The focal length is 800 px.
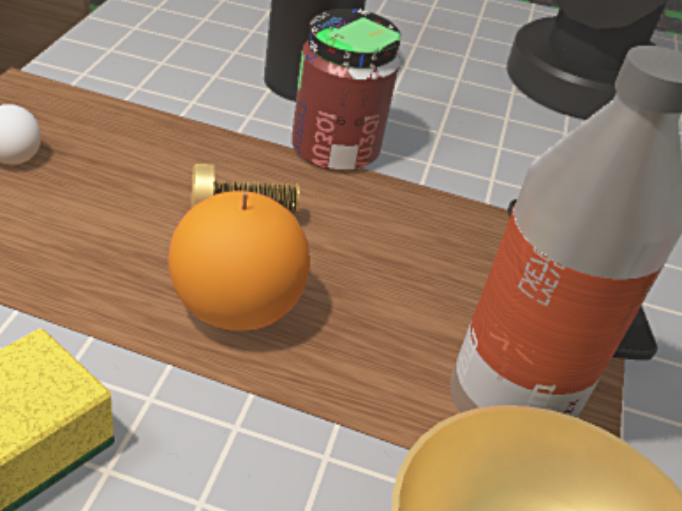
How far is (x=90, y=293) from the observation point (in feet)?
1.527

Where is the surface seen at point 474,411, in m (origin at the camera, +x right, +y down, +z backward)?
(0.063, 0.075, -0.386)

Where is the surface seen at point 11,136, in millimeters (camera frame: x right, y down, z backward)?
(-219, -79, -523)

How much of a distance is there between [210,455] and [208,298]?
0.268 feet

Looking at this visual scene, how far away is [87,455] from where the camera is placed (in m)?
0.376

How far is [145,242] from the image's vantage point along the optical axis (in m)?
0.508

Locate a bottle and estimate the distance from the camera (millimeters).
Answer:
(584,245), 346 millimeters

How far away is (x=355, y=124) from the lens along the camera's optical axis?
1.869 feet

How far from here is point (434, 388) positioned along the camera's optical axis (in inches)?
17.74

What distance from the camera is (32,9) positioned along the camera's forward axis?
210.5cm

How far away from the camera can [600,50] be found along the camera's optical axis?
703 millimetres

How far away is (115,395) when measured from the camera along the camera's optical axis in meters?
0.413

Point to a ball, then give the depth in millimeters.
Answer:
(9,134), 523 millimeters
